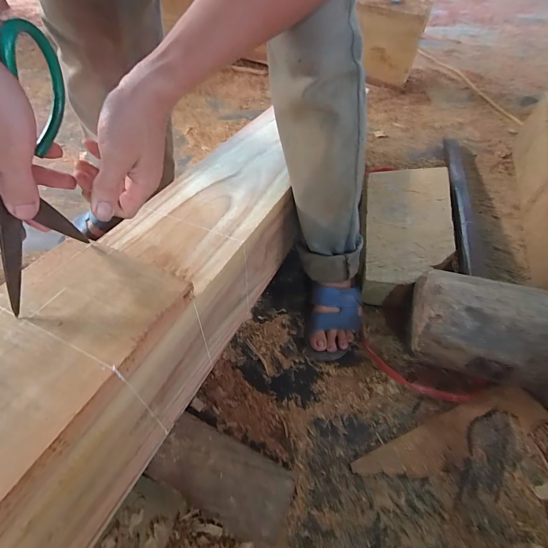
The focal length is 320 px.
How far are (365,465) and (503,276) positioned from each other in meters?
0.490

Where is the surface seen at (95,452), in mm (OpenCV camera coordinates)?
(-169, 169, 306)

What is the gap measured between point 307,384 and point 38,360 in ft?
1.318

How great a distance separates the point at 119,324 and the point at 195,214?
0.731 ft

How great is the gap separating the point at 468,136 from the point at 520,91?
0.479 m

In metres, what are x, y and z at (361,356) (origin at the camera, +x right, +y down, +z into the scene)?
(0.161, 0.153, 0.591)

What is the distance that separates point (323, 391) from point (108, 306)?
37.9cm

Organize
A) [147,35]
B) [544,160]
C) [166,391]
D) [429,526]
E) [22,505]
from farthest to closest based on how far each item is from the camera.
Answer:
1. [544,160]
2. [147,35]
3. [429,526]
4. [166,391]
5. [22,505]

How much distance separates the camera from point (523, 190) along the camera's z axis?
0.829 m

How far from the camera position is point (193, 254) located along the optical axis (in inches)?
17.22

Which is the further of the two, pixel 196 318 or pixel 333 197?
pixel 333 197

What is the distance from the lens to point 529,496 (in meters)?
0.447

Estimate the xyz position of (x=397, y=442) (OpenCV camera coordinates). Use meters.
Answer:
(0.194, 0.266, 0.502)

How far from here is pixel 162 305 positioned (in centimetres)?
34.4

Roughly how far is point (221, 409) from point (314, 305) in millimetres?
253

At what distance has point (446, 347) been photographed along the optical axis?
0.484m

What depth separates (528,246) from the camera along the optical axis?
717mm

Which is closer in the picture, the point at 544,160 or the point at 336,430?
the point at 336,430

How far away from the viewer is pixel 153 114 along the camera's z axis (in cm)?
29.9

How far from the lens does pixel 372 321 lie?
641 millimetres

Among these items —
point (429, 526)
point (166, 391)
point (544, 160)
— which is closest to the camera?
point (166, 391)

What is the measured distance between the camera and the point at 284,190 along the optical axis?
1.757 ft
